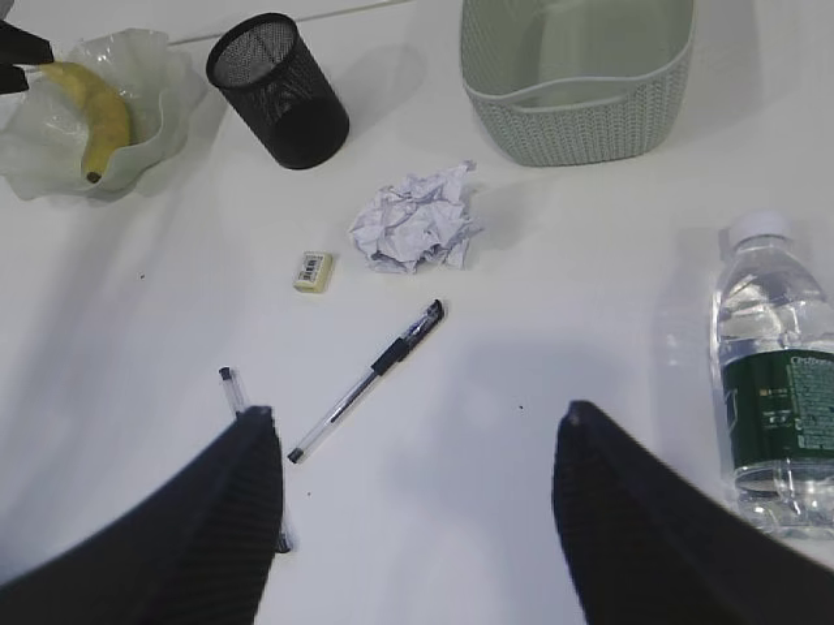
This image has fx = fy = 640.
Would the gripper's fingertips be past the cap at <757, 224> after a 10 cm push forward? Answer in JSON. Answer: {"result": false}
Quick check: does the cap at <757, 224> need to move right to match the stationary gripper's horizontal position? Answer in JSON. Answer: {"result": false}
Is the gripper to the left or right of the bottle in the image? Answer in JSON. Answer: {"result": "left"}
